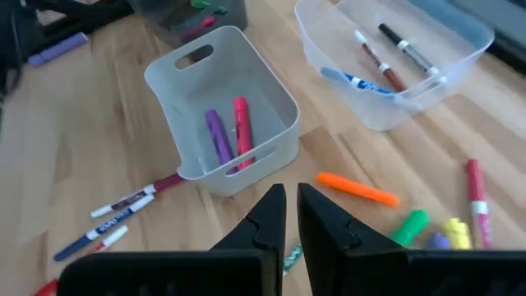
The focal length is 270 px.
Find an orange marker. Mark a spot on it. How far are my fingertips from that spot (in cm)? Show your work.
Where the fingertips would meet: at (294, 194), depth ≈ 10.9 cm
Orange marker: at (331, 180), depth ≈ 30.4 cm
Forward = object depth − fingertip depth = 30.4 − 10.9 = 19.5 cm
Right of the fingertips ≈ 6.1 cm
Down from the fingertips ≈ 1.8 cm
Total distance = √(forward² + right² + down²) = √(19.5² + 6.1² + 1.8²) = 20.5 cm
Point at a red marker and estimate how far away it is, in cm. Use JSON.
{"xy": [243, 132], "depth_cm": 34.7}
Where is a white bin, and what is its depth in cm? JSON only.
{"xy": [198, 89], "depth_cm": 39.9}
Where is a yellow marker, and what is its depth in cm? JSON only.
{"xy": [455, 228], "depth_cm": 25.1}
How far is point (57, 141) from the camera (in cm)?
43.7
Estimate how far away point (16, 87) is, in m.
0.534
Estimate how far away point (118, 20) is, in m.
0.579
